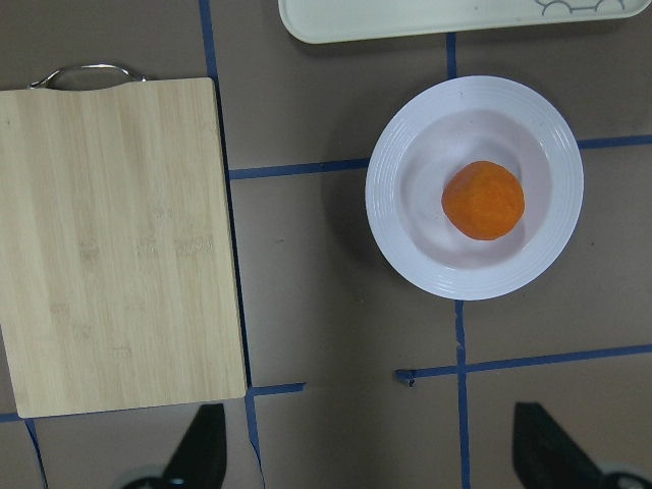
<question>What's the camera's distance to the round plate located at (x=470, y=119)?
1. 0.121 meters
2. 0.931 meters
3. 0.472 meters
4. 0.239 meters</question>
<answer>3</answer>
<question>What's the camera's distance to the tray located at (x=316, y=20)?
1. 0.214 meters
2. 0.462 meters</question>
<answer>2</answer>
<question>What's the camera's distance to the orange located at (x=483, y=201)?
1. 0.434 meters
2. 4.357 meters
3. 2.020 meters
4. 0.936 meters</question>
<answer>1</answer>
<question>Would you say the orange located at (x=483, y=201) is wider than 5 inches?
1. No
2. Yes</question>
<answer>1</answer>
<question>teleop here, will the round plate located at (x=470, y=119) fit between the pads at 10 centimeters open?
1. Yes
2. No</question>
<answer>2</answer>
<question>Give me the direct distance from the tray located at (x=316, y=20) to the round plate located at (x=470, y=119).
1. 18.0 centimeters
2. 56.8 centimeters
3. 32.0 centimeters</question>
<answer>1</answer>
